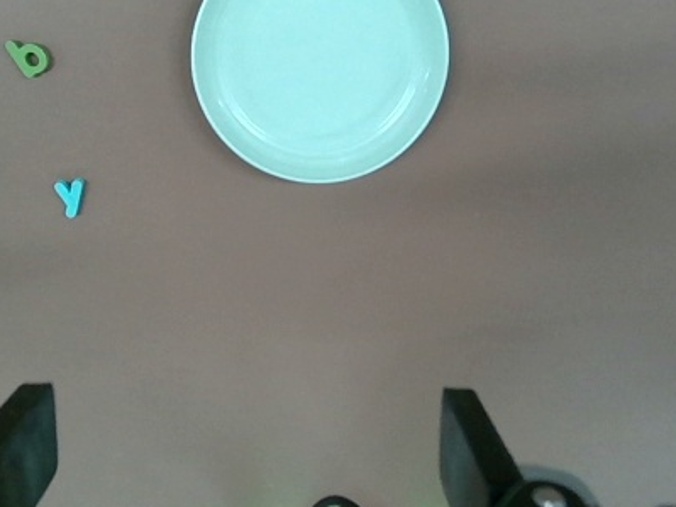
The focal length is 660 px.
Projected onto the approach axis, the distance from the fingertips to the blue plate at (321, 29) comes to 15 inches.
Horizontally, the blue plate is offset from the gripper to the right.
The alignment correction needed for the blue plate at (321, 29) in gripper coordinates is 1 inch right and 5 inches up.
